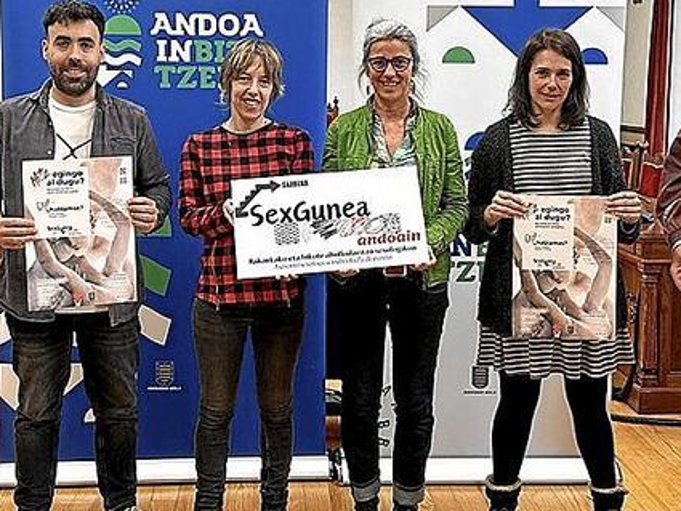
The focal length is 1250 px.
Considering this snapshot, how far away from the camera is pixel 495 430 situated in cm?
352

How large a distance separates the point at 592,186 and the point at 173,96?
143cm

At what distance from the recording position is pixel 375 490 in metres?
3.53

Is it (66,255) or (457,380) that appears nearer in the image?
(66,255)

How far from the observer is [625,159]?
922 centimetres

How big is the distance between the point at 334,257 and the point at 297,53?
3.36ft

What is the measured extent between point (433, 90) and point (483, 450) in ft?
4.12

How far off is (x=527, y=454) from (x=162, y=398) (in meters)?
1.27

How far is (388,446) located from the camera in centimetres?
428

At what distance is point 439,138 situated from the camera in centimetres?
340

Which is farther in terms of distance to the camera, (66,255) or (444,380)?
(444,380)

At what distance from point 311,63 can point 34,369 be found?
1.35 metres

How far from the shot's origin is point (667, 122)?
9003 millimetres

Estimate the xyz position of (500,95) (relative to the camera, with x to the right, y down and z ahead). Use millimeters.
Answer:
(536, -536, 4172)

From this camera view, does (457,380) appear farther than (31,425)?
Yes

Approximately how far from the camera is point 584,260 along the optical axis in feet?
10.9

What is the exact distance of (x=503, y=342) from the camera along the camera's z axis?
3.42 metres

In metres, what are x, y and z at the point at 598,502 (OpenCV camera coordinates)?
(0.74, 0.71, 3.60)

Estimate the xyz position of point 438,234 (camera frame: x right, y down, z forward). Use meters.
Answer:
(0.26, -0.06, 3.33)

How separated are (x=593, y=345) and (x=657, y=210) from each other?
401mm

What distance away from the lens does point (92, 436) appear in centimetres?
422
